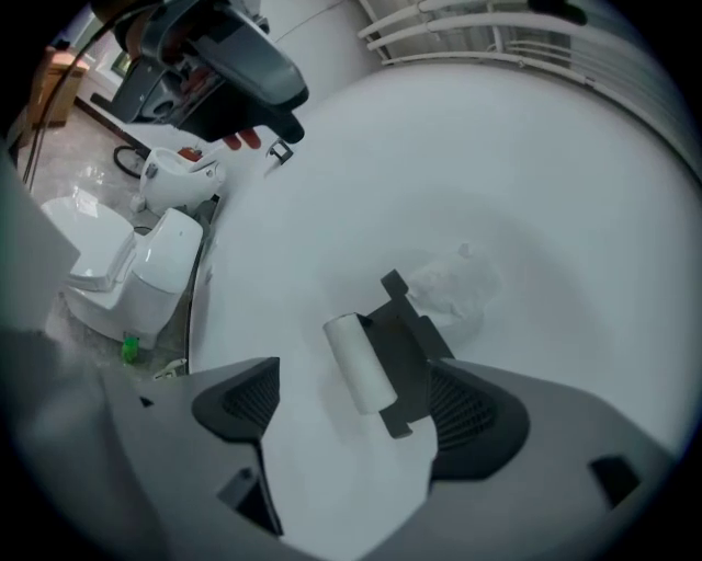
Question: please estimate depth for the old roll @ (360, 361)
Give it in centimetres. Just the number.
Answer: 14.6

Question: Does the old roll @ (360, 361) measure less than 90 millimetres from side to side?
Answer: Yes

